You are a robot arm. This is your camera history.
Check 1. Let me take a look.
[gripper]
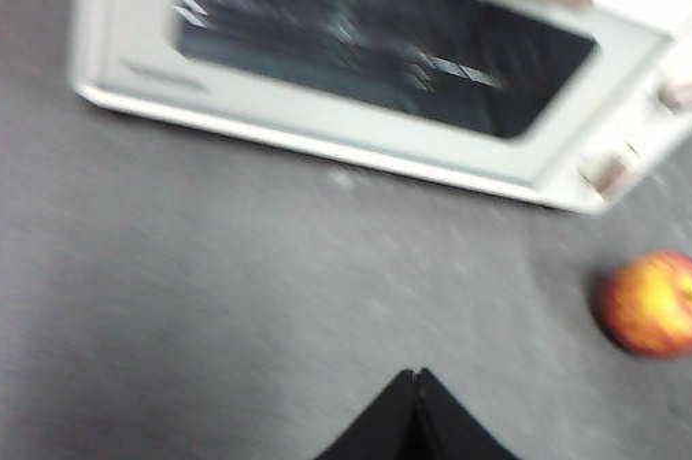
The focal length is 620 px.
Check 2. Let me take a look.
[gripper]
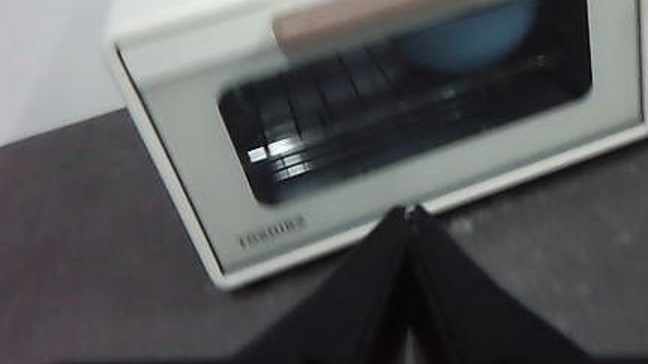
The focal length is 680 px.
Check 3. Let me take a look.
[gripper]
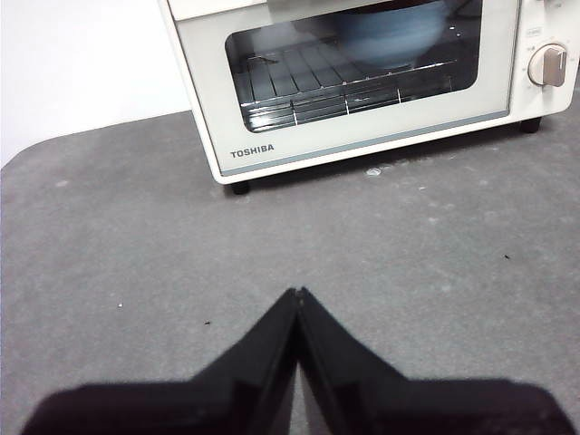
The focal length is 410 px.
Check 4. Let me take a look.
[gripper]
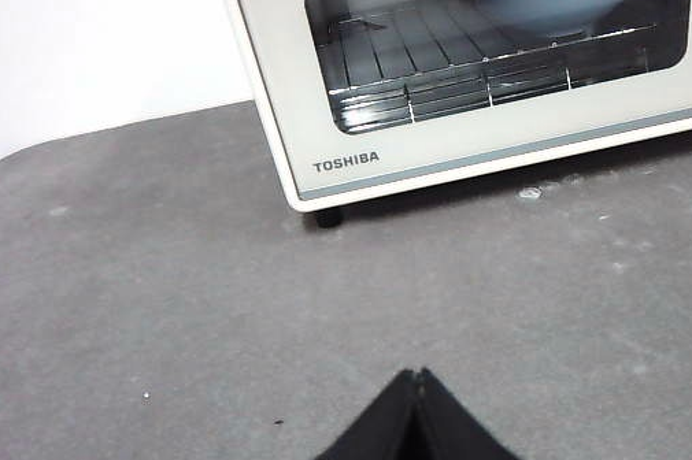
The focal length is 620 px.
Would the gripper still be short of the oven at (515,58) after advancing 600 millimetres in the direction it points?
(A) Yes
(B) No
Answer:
(B)
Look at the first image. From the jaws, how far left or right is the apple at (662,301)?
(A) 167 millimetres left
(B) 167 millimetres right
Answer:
(B)
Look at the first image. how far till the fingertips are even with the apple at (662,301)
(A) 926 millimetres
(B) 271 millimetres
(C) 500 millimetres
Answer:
(B)
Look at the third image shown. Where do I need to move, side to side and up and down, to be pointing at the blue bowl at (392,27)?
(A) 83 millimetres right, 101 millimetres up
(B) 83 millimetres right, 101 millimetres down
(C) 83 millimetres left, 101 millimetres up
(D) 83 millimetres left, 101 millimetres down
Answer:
(A)
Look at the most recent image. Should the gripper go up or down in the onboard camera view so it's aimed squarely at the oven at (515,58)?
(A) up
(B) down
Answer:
(A)
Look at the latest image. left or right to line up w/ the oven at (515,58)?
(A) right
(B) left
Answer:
(A)
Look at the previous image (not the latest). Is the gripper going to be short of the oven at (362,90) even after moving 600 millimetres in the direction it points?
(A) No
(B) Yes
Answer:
(A)
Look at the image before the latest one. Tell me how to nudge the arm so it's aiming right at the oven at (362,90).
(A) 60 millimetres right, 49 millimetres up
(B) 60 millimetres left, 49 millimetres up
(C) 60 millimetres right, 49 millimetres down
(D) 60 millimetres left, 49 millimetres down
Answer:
(A)
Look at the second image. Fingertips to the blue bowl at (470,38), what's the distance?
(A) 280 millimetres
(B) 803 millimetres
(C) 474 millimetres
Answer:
(A)
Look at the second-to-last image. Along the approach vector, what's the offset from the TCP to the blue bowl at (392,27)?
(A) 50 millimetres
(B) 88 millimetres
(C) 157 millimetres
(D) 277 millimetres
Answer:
(D)
